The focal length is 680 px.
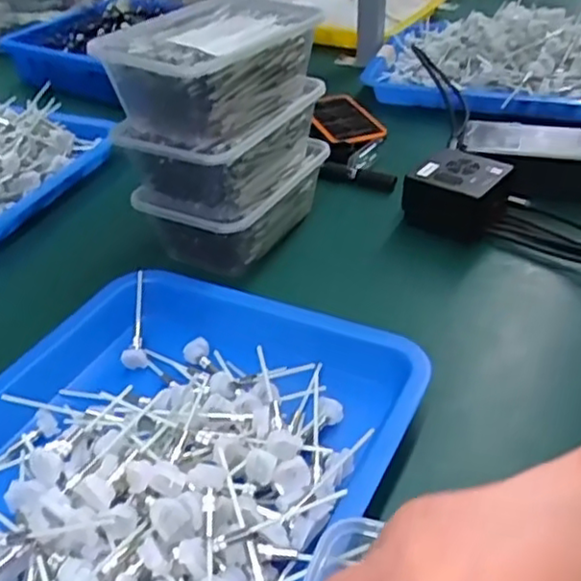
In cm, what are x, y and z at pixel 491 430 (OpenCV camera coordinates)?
(14.0, 9.8, 46.9)

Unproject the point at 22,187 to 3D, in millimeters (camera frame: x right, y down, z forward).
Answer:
(-258, -98, 668)

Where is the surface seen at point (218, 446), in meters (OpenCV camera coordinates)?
(-0.038, 0.082, 0.355)

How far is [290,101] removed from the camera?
1.989 feet

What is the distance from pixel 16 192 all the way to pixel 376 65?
0.565m

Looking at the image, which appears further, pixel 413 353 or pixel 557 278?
pixel 557 278

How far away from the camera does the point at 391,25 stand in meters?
1.320

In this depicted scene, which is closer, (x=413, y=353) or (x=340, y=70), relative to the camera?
(x=413, y=353)

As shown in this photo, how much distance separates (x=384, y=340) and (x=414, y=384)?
0.041 m

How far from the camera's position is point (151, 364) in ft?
1.624

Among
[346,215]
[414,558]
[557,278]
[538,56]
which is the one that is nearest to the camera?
[414,558]

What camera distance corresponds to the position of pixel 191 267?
0.617 meters

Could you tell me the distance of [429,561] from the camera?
22.1cm

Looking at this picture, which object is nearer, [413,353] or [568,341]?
[413,353]

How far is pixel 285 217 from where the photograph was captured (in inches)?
25.82

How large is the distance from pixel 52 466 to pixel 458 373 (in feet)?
0.972

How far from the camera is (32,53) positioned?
2.969 ft

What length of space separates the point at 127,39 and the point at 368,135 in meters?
0.374

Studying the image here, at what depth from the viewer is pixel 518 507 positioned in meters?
0.233

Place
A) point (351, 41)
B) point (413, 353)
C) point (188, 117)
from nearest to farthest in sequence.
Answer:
point (413, 353) < point (188, 117) < point (351, 41)

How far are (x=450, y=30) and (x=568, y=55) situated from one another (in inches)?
6.74

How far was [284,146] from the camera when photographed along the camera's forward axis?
1.929 feet

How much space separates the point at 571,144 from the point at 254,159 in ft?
1.144
